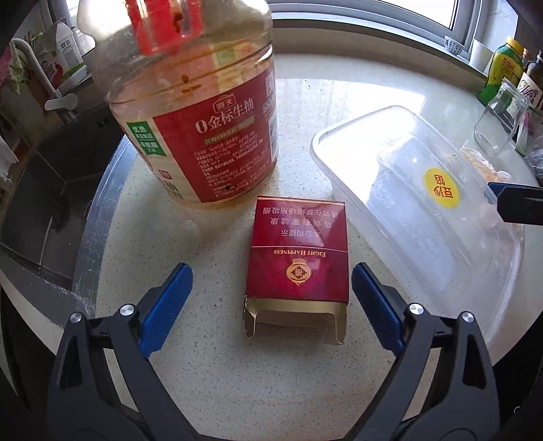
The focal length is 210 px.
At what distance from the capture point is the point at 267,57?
0.083m

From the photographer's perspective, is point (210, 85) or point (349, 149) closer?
point (210, 85)

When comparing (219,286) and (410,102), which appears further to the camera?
(410,102)

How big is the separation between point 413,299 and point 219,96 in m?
0.167

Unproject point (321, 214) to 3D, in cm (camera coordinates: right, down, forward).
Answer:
(2.7, 0.1, 11.6)

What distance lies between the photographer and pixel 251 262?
105 mm

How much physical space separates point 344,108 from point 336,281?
194 mm

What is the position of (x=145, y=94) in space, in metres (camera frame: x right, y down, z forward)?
(-0.050, -0.046, 0.061)

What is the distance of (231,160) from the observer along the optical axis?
110mm

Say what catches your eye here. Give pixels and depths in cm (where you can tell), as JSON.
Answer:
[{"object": "red cigarette pack", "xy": [298, 257], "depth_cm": 10.3}, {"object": "steel sink", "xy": [51, 190]}]

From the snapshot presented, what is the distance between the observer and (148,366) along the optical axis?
0.135ft

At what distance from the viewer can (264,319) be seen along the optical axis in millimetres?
102

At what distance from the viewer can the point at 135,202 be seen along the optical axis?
16.4 cm

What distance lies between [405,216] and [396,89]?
22.6 cm

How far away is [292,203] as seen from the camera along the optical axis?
0.121m

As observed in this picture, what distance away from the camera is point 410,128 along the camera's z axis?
0.630 ft

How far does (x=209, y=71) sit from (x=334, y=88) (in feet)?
0.725
